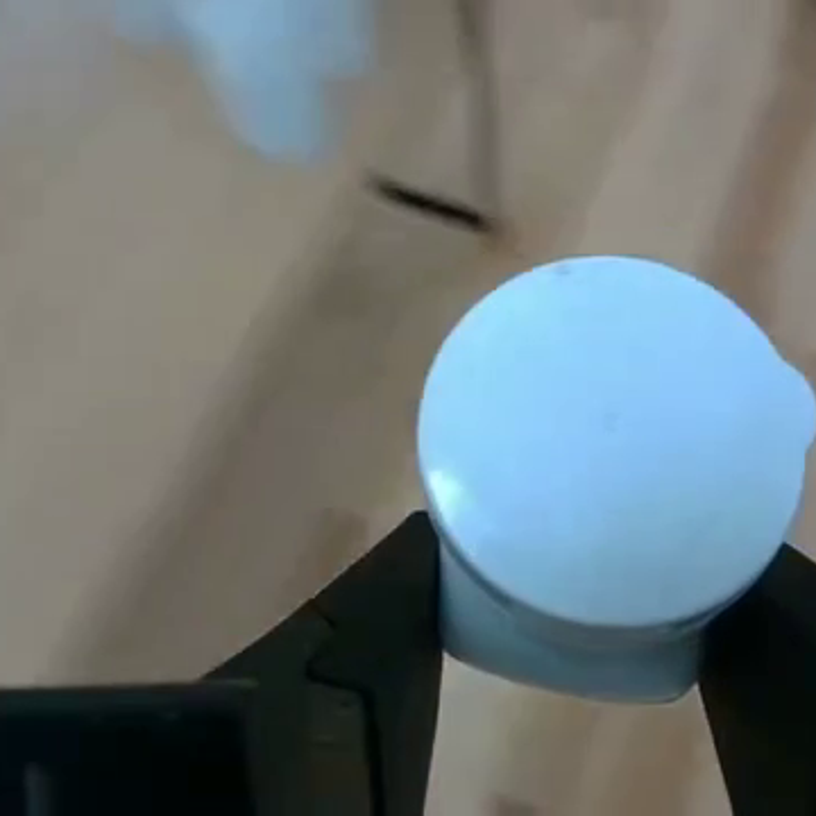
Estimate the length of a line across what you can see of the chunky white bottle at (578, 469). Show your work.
Real span ~ 3.9 cm
Endpoints: (418, 428), (787, 523)
Span in pixels = sqrt((787 - 418)**2 + (523 - 428)**2) = 381 px
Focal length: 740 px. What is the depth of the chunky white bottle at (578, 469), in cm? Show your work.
Depth = focal length * real span / span in pixels = 740 * 3.9 / 381 = 7.6 cm
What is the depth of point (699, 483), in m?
0.076
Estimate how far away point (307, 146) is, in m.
0.264
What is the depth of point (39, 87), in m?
0.278
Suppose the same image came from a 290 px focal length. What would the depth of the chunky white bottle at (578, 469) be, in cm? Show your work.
Depth = focal length * real span / span in pixels = 290 * 3.9 / 381 = 3.0 cm
